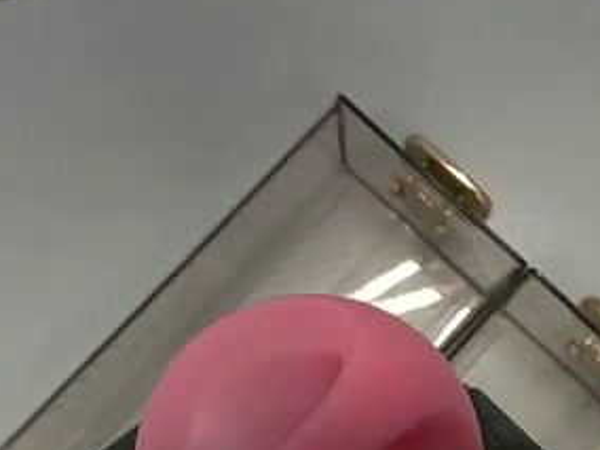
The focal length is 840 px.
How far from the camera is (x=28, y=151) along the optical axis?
342 mm

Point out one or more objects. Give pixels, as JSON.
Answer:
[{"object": "clear organiser tray", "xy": [377, 176]}]

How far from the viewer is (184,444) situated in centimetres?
9.8

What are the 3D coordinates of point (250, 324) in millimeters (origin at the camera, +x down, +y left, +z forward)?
(13, 6, 110)

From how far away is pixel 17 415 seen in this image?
0.32 metres

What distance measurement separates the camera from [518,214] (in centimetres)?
32.3

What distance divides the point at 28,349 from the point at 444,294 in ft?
0.52

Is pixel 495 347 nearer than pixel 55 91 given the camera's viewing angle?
Yes

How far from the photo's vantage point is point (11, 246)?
0.33 meters

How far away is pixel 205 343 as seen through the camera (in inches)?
4.31

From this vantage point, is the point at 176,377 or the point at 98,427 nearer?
the point at 176,377

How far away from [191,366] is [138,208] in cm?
23.3

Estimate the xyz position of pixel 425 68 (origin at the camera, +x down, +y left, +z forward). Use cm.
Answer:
(-6.2, -5.1, 34.1)

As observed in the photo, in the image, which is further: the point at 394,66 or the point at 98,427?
the point at 394,66

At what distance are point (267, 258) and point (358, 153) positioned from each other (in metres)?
0.06

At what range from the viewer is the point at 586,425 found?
297 millimetres

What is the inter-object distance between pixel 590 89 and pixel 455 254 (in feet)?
0.30

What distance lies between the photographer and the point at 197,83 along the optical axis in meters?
0.34
